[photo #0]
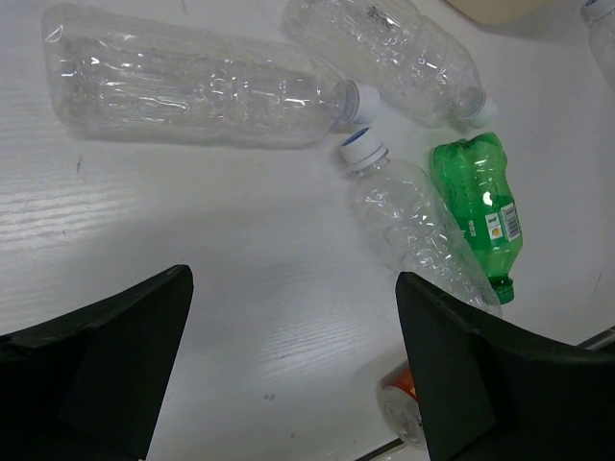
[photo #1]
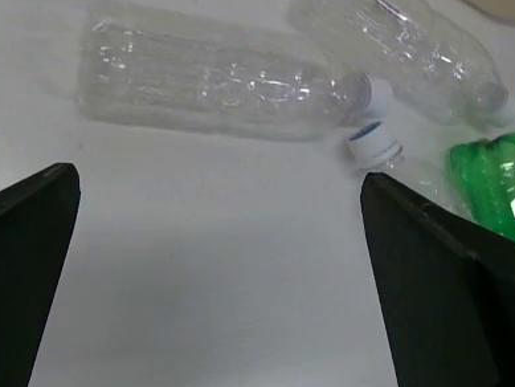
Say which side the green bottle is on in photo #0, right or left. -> right
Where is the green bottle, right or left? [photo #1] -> right
